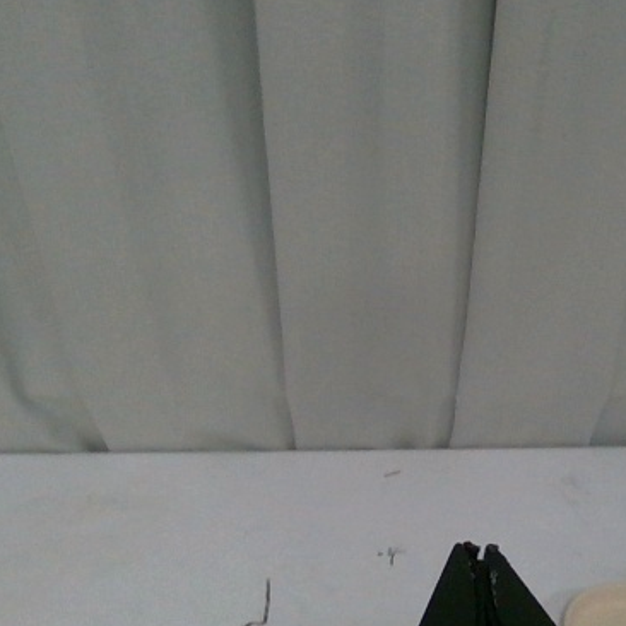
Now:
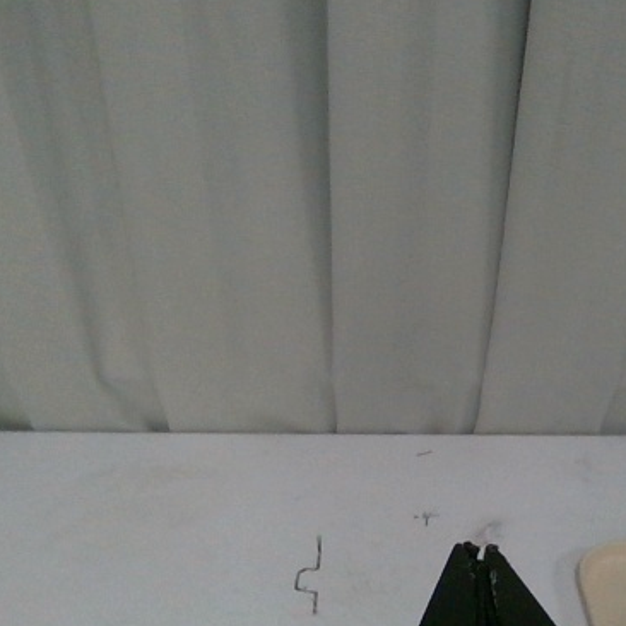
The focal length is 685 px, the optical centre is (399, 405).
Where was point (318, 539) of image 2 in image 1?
[267, 585]
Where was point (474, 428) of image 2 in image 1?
[448, 442]
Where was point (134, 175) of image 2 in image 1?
[28, 167]
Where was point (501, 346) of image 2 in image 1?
[476, 356]
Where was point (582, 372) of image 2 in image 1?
[569, 381]
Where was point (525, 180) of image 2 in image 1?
[499, 167]
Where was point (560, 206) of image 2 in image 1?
[540, 196]
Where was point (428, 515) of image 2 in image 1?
[394, 552]
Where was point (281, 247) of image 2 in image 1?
[213, 249]
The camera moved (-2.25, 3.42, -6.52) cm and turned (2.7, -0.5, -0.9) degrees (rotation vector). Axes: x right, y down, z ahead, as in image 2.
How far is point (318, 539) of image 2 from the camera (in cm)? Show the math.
Match in image 1: (267, 585)
Lens distortion: small
Corrected for the turn = (267, 585) rotated by (-2.7, 0.5, 0.9) degrees = (268, 618)
Disparity in y = 618 - 539 = 79 px
Pixels from centre = 618 - 405 = 213 px
Depth = (focal length * move down - pixels from centre * move ahead) / disparity = (685 * 3.42 - 213 * (-6.52)) / 79 = (2342.7 - (-1388.76)) / 79 = 3731.46 / 79 = 47.2 cm
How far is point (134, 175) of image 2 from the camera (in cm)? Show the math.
Match in image 1: (28, 167)
Lens distortion: small
Corrected for the turn = (28, 167) rotated by (-2.7, 0.5, 0.9) degrees = (45, 198)
Disparity in x = 45 - 134 = -89 px
Pixels from centre = 45 - 399 = -354 px
Depth = (focal length * move right - pixels from centre * move ahead) / disparity = (685 * (-2.25) - (-354) * (-6.52)) / (-89) = (-1541.25 - 2308.08) / (-89) = -3849.33 / (-89) = 43.3 cm
